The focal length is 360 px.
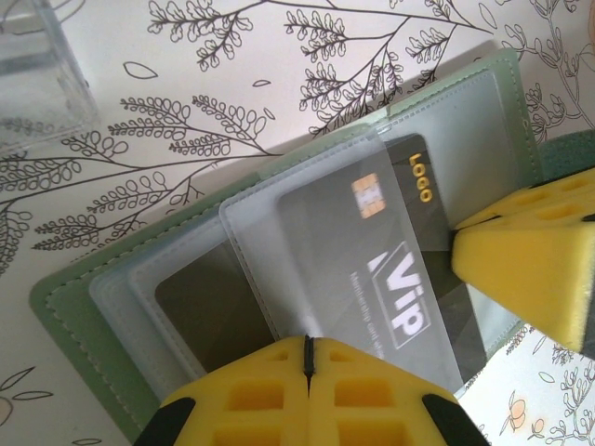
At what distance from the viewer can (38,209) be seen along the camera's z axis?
7.7cm

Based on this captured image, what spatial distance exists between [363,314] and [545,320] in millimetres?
48

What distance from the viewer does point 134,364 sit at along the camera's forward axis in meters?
0.087

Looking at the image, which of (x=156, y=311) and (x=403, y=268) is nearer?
(x=156, y=311)

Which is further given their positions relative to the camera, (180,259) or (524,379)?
(524,379)

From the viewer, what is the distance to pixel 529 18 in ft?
0.447

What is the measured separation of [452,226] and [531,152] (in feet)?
0.174

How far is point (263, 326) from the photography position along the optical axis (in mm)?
92

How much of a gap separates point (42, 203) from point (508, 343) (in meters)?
0.168

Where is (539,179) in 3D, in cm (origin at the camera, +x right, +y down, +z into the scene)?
(9.6, -1.8, 14.4)

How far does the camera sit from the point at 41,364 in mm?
80

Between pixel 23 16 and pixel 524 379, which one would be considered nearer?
pixel 23 16

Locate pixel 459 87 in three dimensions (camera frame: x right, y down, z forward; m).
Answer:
(0.052, -0.045, 0.118)

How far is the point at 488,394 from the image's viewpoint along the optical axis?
0.484 feet

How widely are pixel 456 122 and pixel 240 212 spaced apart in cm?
7.9

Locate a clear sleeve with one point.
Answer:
[256,242]

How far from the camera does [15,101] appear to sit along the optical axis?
0.240 feet

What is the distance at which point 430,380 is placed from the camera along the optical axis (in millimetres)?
115
